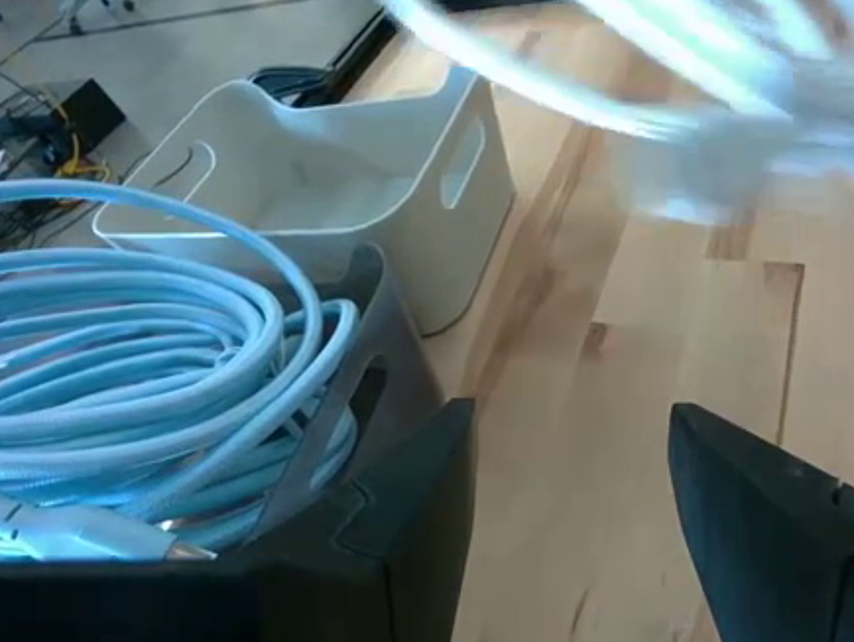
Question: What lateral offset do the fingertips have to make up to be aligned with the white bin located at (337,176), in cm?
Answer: Roughly 13.2 cm left for the white bin located at (337,176).

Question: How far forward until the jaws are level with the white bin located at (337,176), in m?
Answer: Roughly 0.342 m ahead of the tips.

